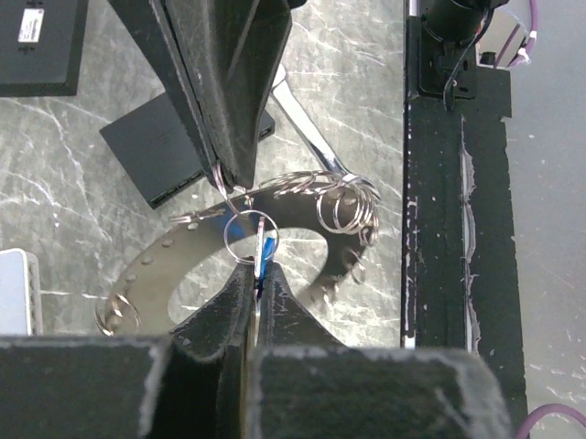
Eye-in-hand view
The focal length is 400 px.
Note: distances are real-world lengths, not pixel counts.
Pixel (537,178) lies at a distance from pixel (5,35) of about 62 cm.
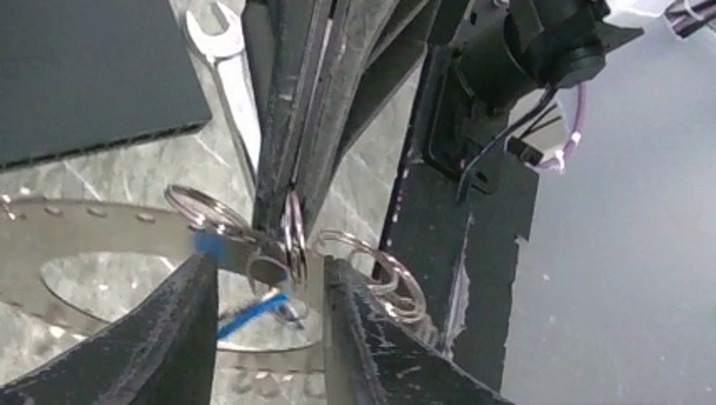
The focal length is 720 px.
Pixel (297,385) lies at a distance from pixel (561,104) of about 38 cm.
